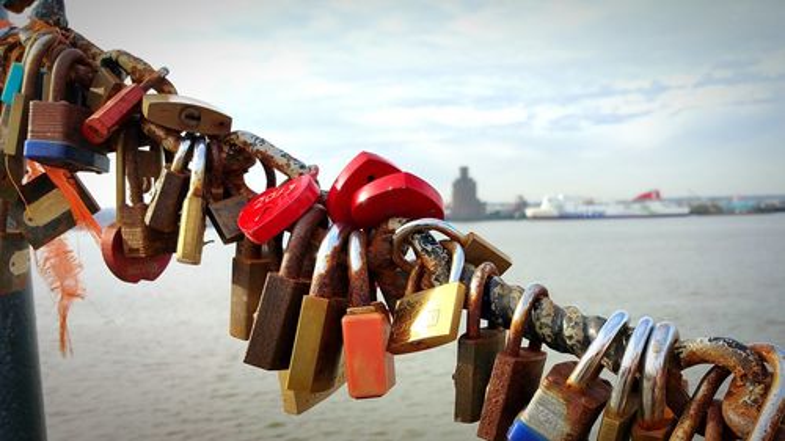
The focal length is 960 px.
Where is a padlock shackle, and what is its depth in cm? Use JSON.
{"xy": [657, 374], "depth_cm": 34.5}
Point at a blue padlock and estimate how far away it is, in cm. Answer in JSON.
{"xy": [62, 126], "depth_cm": 49.9}
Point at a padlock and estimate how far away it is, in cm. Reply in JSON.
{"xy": [365, 330], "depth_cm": 39.0}
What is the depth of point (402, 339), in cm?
39.0
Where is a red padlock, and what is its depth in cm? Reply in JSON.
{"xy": [396, 200], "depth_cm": 40.8}
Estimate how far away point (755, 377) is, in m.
0.335
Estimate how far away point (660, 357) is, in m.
0.346
